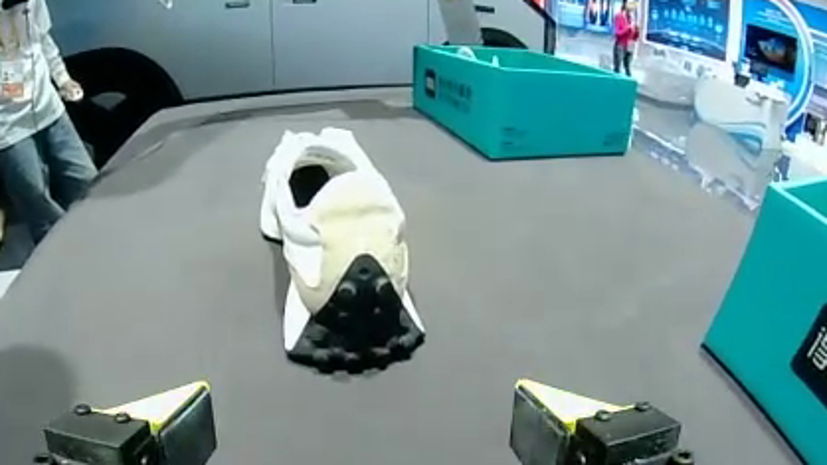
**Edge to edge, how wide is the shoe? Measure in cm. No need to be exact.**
8

